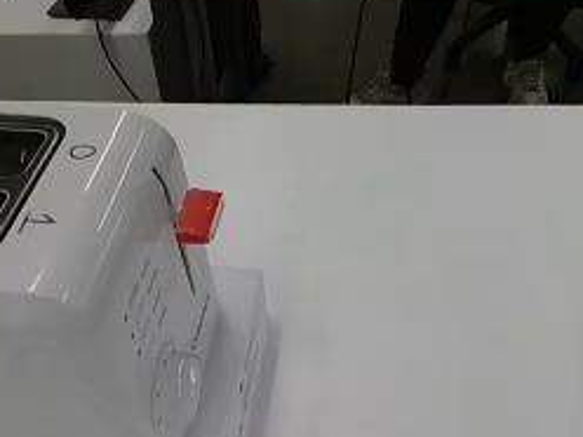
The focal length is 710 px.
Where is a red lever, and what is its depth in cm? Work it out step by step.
Location: (200, 217)
Edge pixels: (182, 213), (216, 222)
Span in the image = √((216 − 182)² + (222 − 213)²) = 35 px
Real span ≈ 1.9 cm
Depth = focal length × real span / span in the image = 710 × 1.9 / 35 = 38.5 cm
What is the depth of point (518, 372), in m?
0.525
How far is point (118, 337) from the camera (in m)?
0.335
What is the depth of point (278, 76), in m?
2.263
